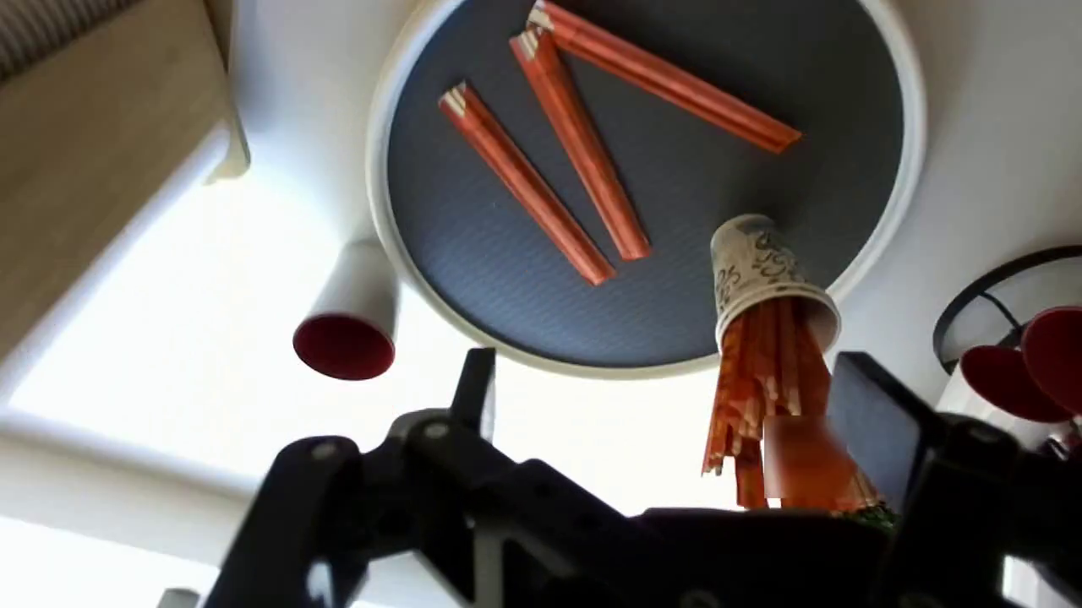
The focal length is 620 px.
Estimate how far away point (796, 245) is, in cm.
55.8
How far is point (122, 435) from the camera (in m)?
0.81
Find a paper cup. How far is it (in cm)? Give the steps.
Location: (343, 336)
Opposite edges: (327, 375), (390, 266)
Apparent size = √((390 - 327)² + (375 - 266)²) = 126 px
Actual size ≈ 11.3 cm
Distance = focal length × actual size / apparent size = 620 × 11.3 / 126 = 55.6 cm
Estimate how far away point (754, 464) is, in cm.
42.9
